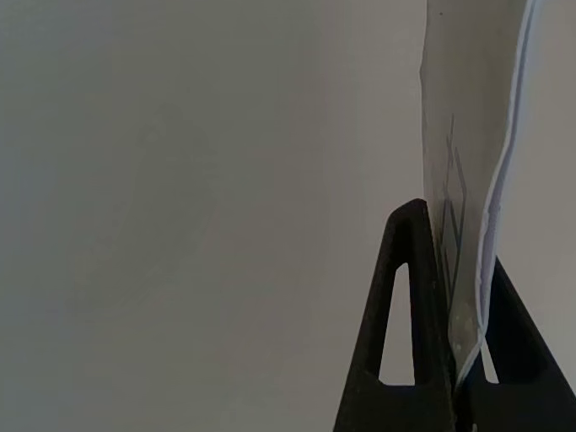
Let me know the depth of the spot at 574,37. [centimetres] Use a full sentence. Looking through the camera, the spot at 574,37 is about 20.7 cm away.
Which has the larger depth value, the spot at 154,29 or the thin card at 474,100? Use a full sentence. Measured from the camera, the farther of the spot at 154,29 and the thin card at 474,100 is the spot at 154,29.
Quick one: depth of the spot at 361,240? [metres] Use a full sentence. The spot at 361,240 appears at a camera distance of 0.243 m.
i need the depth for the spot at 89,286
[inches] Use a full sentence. In camera coordinates, the spot at 89,286 has a depth of 8.7 in.
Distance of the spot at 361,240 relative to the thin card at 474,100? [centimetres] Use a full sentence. distance from the thin card at 474,100 to the spot at 361,240 is roughly 16.0 cm
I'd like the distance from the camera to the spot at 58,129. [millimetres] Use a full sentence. The camera is separated from the spot at 58,129 by 182 mm.
